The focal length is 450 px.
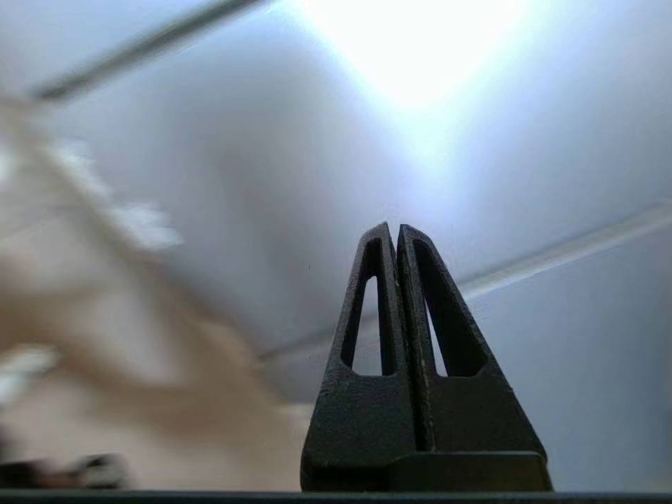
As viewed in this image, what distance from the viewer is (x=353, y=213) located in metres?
0.557

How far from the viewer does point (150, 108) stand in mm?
493

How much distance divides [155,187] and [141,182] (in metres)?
0.017

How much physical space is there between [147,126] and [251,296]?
25.8 centimetres

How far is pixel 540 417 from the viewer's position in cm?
76.5

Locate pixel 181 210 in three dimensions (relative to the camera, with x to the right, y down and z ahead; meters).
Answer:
(-0.187, -0.051, 0.556)

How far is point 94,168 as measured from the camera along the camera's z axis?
514mm

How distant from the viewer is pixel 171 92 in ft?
1.608

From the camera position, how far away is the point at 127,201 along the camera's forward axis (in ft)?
1.760

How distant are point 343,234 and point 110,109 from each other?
0.959 feet

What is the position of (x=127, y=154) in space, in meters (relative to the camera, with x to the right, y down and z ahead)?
(-0.230, -0.108, 0.509)

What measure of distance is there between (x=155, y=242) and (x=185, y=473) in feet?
1.862

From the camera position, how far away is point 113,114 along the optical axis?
48.5 centimetres

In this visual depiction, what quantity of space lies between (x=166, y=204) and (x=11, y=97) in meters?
0.178

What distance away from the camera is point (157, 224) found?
0.555m

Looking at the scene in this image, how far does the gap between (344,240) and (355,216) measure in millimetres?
38

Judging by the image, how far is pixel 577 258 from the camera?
565 mm

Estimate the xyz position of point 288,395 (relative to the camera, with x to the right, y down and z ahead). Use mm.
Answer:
(-68, 206, 652)
